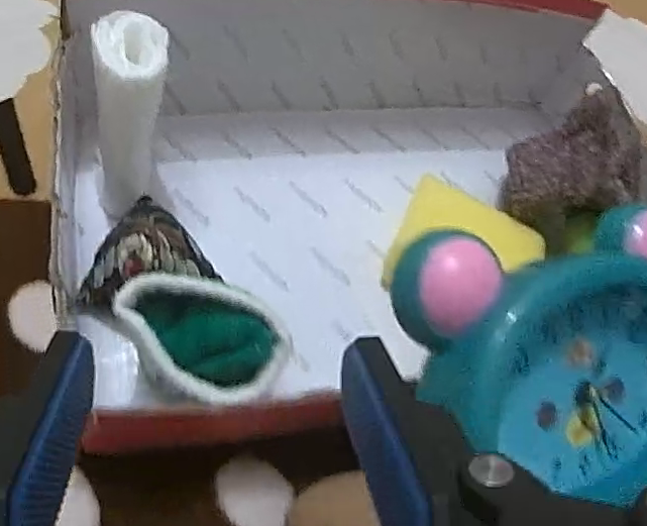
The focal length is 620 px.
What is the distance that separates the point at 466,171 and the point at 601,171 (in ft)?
0.26

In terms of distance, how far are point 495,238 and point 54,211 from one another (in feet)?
0.59

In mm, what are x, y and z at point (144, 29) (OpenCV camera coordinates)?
(-64, -85, 206)

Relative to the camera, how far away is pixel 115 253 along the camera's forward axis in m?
0.20

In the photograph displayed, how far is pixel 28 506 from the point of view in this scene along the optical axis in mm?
73

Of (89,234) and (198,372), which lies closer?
(198,372)

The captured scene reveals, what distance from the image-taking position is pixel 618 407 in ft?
0.61

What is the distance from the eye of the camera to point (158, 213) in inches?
8.74

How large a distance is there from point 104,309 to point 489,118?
0.24 m

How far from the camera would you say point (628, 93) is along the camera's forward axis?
438 millimetres

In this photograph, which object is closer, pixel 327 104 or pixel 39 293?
pixel 39 293

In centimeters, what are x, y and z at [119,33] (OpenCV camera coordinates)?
(-7.2, -8.2, 20.2)

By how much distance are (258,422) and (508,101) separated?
0.25 m

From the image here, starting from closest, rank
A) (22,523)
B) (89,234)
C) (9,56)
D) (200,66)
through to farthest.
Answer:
(22,523)
(89,234)
(200,66)
(9,56)

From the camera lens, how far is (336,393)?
0.18 metres

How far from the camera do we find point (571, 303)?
0.18 m

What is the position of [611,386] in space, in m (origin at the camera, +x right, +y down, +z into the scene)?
(0.095, 0.042, 0.186)

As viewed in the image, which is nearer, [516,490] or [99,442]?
[516,490]

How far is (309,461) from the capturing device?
0.21 metres

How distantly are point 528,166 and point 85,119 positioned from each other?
0.681 feet

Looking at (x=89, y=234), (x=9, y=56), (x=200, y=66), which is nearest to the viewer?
(x=89, y=234)

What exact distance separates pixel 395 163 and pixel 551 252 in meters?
0.09

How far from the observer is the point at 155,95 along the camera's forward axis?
0.20 metres
